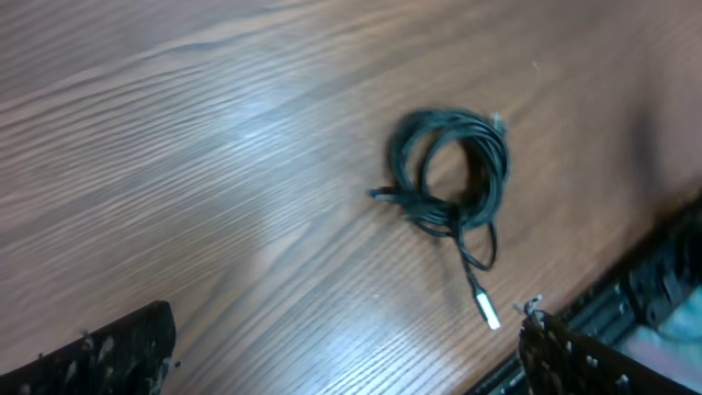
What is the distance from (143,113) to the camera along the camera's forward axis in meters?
0.246

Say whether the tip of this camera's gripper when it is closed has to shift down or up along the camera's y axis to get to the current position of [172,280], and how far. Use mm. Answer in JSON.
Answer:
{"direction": "down", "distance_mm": 24}

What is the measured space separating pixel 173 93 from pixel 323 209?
136 mm

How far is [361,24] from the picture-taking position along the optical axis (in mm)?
297

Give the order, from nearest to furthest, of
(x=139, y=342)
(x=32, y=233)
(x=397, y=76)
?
(x=139, y=342) → (x=32, y=233) → (x=397, y=76)

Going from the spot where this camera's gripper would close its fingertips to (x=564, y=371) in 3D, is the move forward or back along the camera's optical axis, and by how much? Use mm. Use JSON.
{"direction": "back", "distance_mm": 18}

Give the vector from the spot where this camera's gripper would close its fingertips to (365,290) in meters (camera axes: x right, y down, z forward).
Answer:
(0.012, 0.042, 0.197)

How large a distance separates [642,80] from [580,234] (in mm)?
196

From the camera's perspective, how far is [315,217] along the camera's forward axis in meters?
0.281

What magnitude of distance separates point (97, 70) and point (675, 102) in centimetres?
58.0

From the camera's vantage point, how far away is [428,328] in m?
0.309

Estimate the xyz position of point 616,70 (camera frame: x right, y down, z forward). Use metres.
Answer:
(0.291, -0.140, 0.387)

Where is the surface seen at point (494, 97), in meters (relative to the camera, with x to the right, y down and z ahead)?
(0.135, -0.096, 0.337)

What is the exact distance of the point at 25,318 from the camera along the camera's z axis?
0.223 m

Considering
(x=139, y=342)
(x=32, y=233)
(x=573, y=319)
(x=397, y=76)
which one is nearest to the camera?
(x=139, y=342)

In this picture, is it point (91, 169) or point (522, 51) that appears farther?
point (522, 51)

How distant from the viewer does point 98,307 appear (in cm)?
23.5

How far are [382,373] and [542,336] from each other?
23.9 cm

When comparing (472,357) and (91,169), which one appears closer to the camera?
(91,169)

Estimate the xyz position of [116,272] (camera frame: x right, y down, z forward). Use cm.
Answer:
(-15.9, 5.0, 23.9)

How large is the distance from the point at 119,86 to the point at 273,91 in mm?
104

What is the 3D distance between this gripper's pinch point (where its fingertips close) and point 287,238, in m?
0.185

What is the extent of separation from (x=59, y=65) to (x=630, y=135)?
525mm

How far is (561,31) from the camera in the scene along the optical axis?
36.4cm

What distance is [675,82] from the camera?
0.416 metres

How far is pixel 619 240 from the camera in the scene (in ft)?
1.256
